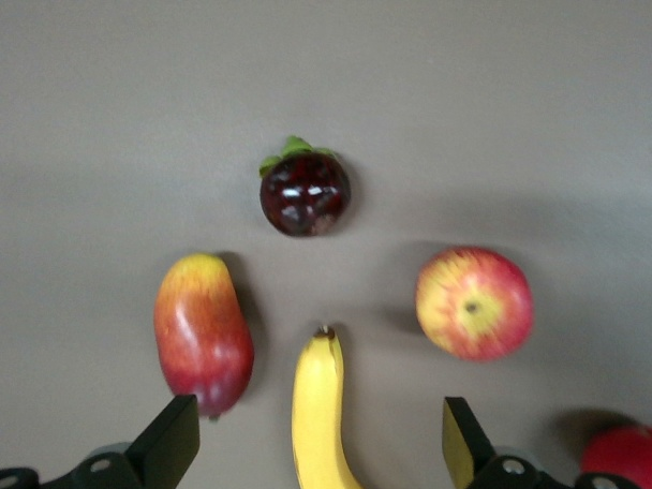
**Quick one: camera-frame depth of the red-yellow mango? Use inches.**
around 11.1 inches

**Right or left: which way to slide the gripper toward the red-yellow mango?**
left

